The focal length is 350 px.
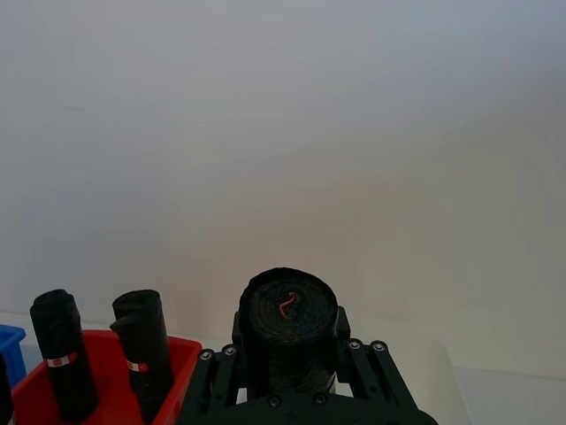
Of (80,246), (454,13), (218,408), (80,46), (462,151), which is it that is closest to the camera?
(218,408)

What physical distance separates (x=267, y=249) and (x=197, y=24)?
299 millimetres

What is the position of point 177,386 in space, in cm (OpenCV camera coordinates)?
(-11.4, 18.9, 37.8)

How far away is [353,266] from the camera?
47.9 centimetres

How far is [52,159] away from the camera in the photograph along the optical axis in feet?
1.647

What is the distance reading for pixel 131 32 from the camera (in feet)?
1.411

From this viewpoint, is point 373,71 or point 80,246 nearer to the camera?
point 373,71

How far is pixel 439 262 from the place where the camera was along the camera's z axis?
0.458m

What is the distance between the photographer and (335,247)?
0.475m

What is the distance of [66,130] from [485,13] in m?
0.540

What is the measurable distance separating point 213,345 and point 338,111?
15.59 inches

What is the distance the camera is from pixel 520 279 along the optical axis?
44.7cm

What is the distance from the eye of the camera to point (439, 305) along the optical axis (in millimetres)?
477

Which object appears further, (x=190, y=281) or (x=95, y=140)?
(x=190, y=281)

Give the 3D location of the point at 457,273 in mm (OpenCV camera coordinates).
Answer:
(233, 80, 458)

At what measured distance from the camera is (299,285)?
149 mm

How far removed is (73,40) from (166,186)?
0.219 m

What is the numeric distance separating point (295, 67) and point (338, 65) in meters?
0.050

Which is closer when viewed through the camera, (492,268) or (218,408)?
(218,408)

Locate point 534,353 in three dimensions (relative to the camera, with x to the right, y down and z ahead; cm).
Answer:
(34.9, 19.4, 47.6)

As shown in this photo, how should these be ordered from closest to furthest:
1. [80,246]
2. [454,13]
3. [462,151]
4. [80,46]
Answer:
[454,13] → [462,151] → [80,46] → [80,246]

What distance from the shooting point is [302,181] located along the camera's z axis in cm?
45.3

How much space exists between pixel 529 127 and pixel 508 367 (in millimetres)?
333
